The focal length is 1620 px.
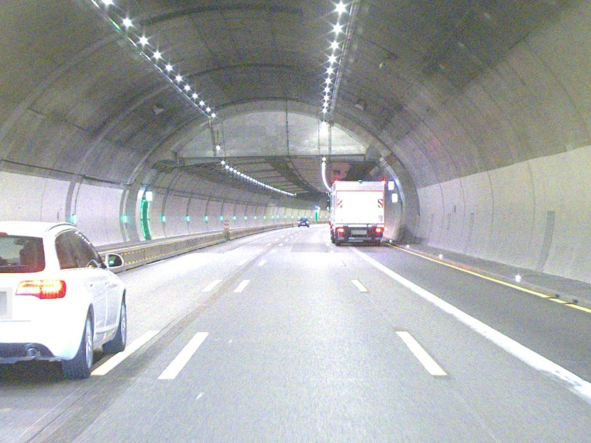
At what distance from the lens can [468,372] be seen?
15.8 meters

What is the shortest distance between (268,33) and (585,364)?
43782 millimetres

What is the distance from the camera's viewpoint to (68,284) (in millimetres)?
13731

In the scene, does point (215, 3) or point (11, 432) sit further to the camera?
point (215, 3)

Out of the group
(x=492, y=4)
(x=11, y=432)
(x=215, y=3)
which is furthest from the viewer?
(x=215, y=3)

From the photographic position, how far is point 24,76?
4702 cm

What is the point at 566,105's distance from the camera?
1483 inches

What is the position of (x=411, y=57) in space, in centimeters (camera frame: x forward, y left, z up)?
(5280, -377, 531)

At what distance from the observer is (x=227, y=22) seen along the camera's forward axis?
2199 inches

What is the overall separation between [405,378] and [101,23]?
33815mm

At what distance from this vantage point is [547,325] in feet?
74.2

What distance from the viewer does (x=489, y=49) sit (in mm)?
41226

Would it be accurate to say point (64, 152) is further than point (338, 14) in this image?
Yes

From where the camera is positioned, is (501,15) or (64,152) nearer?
(501,15)

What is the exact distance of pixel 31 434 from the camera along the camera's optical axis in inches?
440

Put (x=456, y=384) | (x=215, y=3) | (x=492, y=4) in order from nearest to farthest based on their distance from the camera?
(x=456, y=384)
(x=492, y=4)
(x=215, y=3)

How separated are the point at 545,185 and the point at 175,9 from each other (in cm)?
1315

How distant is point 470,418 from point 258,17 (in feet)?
142

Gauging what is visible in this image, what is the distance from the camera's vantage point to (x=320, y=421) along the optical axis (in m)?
12.0

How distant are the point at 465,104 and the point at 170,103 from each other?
81.8 ft

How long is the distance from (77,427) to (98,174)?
63.1m

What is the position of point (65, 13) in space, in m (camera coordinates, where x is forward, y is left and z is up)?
(43.16, 6.11, 5.47)

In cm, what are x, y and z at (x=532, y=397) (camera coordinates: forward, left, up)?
(1398, -205, -151)
